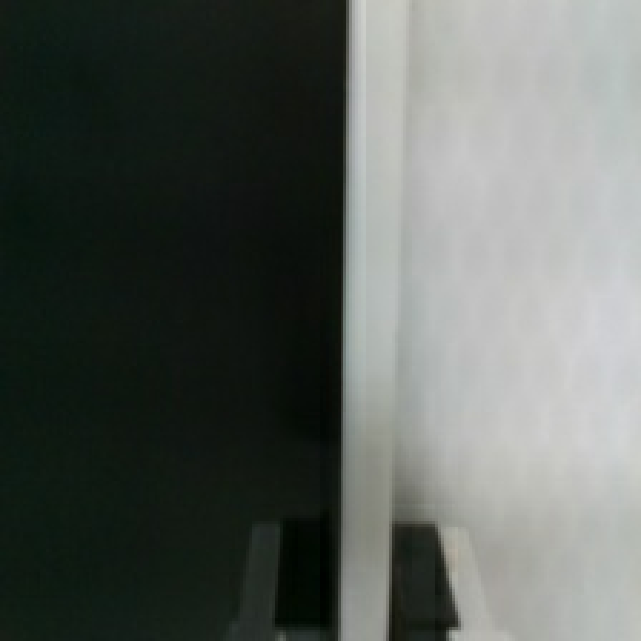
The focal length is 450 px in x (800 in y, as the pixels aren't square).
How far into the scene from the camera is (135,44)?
0.10 meters

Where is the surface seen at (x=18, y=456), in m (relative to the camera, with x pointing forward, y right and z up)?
(0.111, -0.075, -0.019)

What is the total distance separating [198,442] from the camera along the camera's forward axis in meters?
0.11

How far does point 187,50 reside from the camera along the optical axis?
0.10 m

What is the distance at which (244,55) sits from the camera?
95mm

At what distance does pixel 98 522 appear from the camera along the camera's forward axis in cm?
11.2

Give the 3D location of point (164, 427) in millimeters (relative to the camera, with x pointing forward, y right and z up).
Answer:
(108, -38, -15)

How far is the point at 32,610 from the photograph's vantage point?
0.386ft

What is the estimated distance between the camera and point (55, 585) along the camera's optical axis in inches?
4.56

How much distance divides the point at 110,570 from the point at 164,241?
5.1 cm

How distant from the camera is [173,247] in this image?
0.10 metres

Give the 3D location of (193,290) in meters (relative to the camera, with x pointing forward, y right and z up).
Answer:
(0.102, -0.030, 0.003)

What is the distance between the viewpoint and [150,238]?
10.1cm
